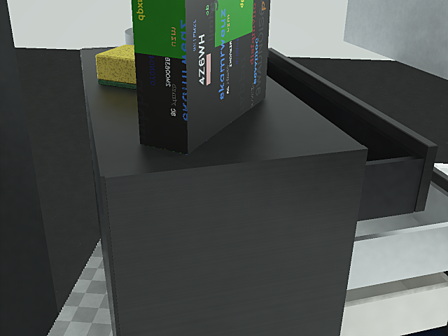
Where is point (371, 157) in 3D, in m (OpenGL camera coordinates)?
(0.177, 0.013, -0.607)

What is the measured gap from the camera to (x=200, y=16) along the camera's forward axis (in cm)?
42.9

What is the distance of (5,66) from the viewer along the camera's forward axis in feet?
4.205

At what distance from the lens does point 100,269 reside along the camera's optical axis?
91.1cm

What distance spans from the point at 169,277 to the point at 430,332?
1.363ft

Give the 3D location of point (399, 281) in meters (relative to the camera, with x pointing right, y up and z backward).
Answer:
(0.253, -0.164, -0.728)

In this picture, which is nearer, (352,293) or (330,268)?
(330,268)

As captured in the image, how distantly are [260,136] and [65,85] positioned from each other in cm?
403.0

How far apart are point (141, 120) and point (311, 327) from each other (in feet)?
0.969

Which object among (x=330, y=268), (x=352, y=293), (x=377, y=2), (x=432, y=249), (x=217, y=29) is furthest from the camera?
(x=377, y=2)

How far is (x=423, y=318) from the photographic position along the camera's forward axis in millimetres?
634

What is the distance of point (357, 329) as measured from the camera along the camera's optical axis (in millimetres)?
607

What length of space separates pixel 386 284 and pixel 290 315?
24.2 centimetres

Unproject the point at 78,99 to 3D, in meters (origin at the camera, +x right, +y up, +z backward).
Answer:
(-1.119, 0.526, -3.888)

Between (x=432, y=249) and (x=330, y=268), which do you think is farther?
(x=432, y=249)

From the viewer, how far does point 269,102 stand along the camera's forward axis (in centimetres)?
60.1

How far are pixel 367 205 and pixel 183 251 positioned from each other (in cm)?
20.1

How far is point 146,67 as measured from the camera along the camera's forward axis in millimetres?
443

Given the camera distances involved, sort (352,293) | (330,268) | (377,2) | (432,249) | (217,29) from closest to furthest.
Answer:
(217,29) → (330,268) → (432,249) → (352,293) → (377,2)

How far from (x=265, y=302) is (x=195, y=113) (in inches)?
8.35

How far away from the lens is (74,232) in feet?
7.265

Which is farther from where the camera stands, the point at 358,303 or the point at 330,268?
the point at 358,303

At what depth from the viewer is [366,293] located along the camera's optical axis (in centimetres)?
70.3
